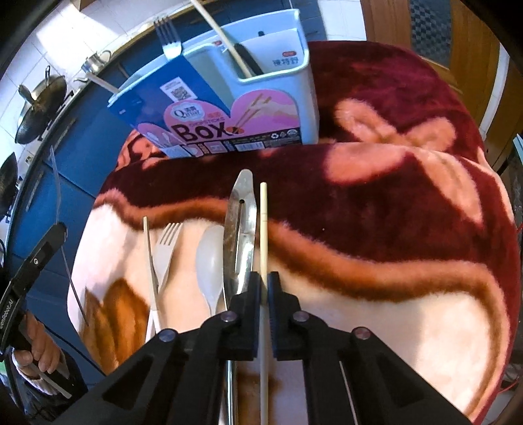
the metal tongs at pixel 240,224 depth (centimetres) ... 14.3
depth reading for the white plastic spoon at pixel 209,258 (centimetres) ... 13.3
